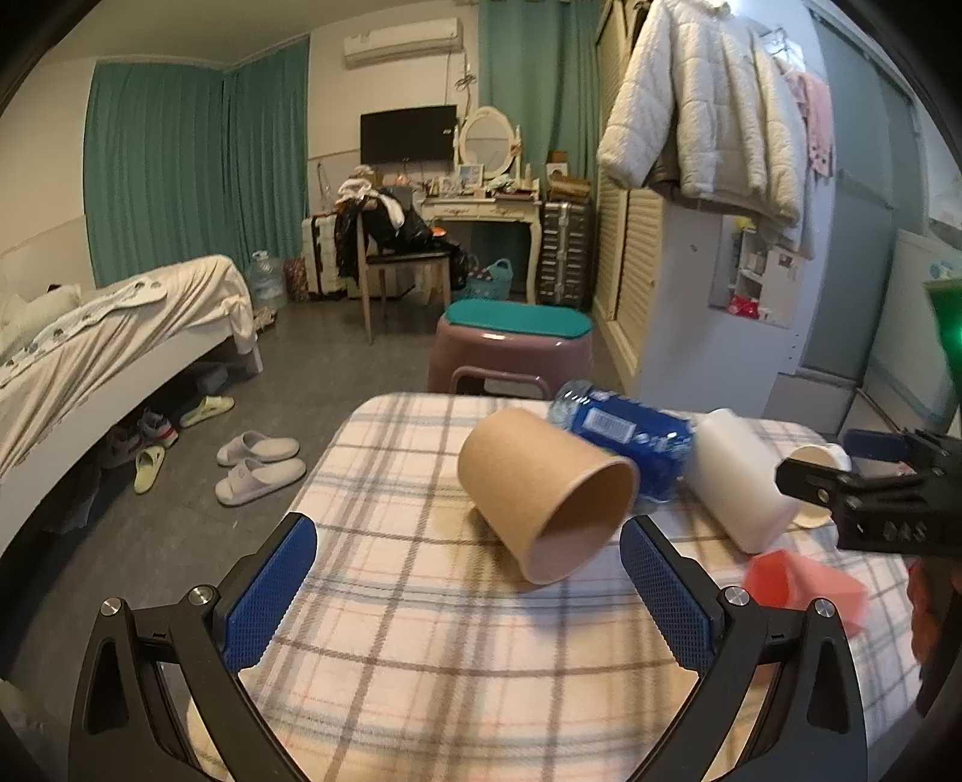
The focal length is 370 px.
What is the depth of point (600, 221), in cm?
201.5
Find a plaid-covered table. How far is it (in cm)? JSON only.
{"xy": [420, 632], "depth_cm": 18.1}
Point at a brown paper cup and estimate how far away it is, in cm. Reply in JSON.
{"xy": [545, 491], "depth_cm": 17.7}
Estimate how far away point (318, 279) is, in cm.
246.5
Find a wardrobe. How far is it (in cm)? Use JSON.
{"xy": [691, 289], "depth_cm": 98.2}
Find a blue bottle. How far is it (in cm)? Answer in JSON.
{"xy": [624, 436], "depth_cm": 24.3}
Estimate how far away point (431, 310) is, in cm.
226.8
